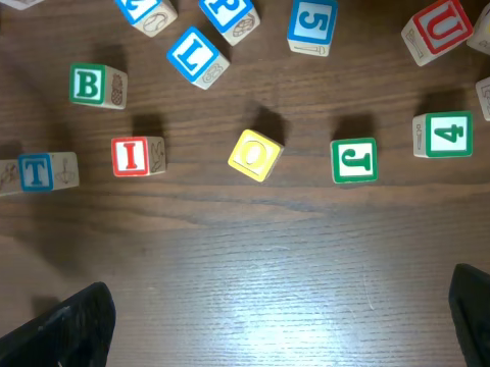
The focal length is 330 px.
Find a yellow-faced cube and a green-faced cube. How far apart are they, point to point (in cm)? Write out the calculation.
Yellow-faced cube: pixel (257, 151), depth ~ 23.7 cm
Green-faced cube: pixel (443, 132), depth ~ 21.8 cm
Difference across the image ~ 12.4 cm
Depth difference = 23.7 - 21.8 = 1.9 cm
Total distance = sqrt(difference across the image**2 + depth difference**2) = sqrt(12.4**2 + 1.9**2) = 12.5 cm
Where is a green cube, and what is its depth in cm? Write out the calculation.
Position in the image: (98, 83)
Edge pixels: (96, 106), (100, 65)
Apparent span = sqrt((100 - 96)**2 + (106 - 65)**2) = 41 px
True span ~ 3.0 cm
Depth = focal length * true span / apparent span = 330 * 3.0 / 41 = 24.1 cm
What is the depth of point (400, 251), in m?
0.261
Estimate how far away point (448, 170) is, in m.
0.249
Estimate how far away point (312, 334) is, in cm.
27.8
